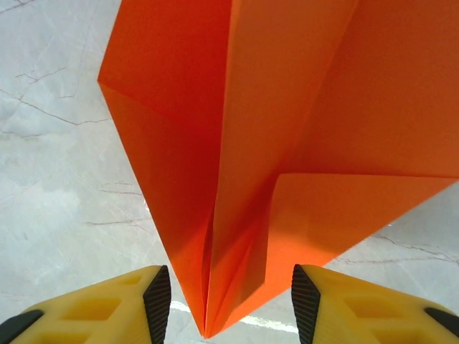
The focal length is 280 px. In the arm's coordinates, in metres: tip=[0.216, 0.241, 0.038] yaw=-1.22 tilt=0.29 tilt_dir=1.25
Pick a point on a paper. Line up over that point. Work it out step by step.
Paper: at (287, 122)
Going straight down, the gripper lands at: (241, 249)
Gap right in the picture: about 0.016 m
Gap up in the picture: about 0.050 m
Picture right, in the arm's axes = (cos(yaw), sin(yaw)) = (cos(-1.22), sin(-1.22)) = (0.344, -0.939)
Picture up, in the arm's axes = (-sin(yaw), cos(yaw)) = (0.939, 0.344)
Move = gap right * picture right + gap up * picture up = 0.016 * (0.344, -0.939) + 0.050 * (0.939, 0.344) = (0.052, 0.002) m
Target = tip + move = (0.216, 0.241) + (0.052, 0.002) = (0.268, 0.243) m
Distance to move = sqrt(0.052^2 + 0.002^2) = 0.052 m
Lined up already (within 0.02 m)? 0.052 >= 0.02, so no
